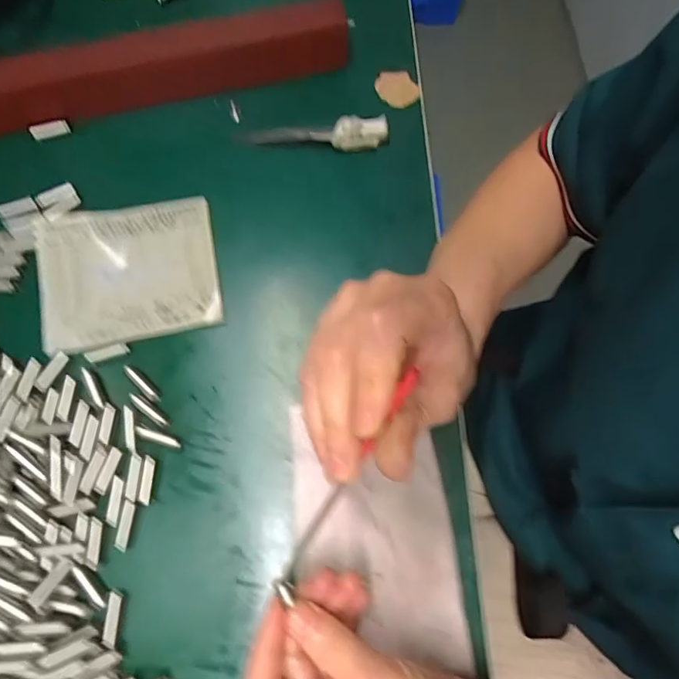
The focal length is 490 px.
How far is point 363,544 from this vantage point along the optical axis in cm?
27.0

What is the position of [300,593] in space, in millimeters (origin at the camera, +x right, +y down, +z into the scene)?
(-18, 120, 232)

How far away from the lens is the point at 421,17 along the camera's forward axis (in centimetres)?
135.1

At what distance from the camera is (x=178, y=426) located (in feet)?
0.95

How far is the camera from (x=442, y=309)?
182 mm

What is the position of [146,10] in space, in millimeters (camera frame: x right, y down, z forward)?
(-157, -267, 400)

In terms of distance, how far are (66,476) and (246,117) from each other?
0.27m

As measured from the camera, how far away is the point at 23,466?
0.890 feet

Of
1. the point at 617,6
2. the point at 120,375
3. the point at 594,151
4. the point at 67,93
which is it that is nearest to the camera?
the point at 594,151

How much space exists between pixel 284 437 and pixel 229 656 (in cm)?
11.6

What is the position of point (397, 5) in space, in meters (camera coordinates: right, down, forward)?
(0.058, -0.336, 0.495)

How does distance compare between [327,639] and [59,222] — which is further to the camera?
[59,222]

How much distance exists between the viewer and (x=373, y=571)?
0.871ft

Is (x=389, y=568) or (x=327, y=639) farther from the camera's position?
(x=389, y=568)

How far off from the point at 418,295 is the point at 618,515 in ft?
0.41

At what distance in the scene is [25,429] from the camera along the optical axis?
0.28 meters

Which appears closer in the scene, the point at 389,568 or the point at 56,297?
the point at 389,568

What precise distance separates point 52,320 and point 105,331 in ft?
0.11

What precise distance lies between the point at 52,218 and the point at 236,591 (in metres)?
0.26

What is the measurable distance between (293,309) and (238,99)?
0.16 m

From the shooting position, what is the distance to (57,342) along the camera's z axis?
30.3 centimetres

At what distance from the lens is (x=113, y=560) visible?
0.874 feet

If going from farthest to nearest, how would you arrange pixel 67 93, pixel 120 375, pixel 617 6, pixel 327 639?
pixel 617 6 > pixel 67 93 > pixel 120 375 > pixel 327 639
